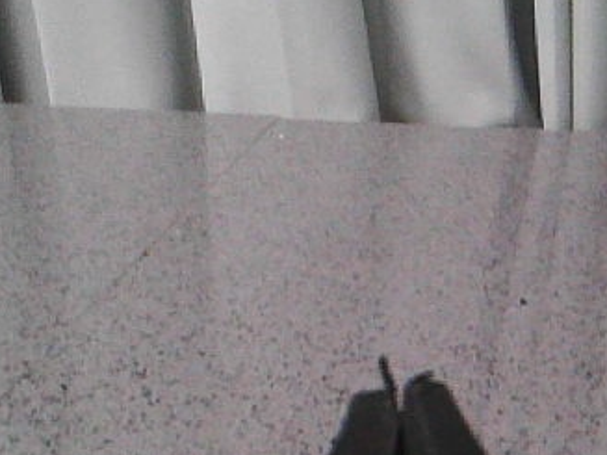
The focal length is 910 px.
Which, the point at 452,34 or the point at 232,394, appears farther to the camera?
the point at 452,34

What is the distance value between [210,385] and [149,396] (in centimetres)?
2.1

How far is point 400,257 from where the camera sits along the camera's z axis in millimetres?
430

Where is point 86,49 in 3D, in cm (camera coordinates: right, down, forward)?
(-15.6, -13.0, 68.3)

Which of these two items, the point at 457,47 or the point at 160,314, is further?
the point at 457,47

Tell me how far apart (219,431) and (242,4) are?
398mm

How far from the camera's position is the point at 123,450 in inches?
12.10

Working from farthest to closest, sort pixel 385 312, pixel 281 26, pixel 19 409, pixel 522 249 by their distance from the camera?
pixel 281 26
pixel 522 249
pixel 385 312
pixel 19 409

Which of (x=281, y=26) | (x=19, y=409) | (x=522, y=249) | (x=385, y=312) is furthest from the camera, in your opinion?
(x=281, y=26)

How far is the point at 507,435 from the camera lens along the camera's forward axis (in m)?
0.30

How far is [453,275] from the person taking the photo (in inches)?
16.09

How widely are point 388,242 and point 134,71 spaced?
314mm

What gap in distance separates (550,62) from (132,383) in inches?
15.34

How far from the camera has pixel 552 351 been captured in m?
0.34

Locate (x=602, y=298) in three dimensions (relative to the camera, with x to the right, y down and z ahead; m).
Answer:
(0.129, 0.031, 0.382)

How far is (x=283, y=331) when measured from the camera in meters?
0.37

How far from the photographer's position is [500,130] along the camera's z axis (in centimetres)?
60.0

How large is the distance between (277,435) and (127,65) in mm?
436

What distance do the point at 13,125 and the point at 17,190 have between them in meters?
0.13

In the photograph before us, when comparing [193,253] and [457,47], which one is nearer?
[193,253]

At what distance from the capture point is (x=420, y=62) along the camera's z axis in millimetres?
655

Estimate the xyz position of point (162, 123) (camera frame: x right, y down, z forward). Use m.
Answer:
(-0.097, -0.072, 0.646)

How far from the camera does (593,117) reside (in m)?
0.61
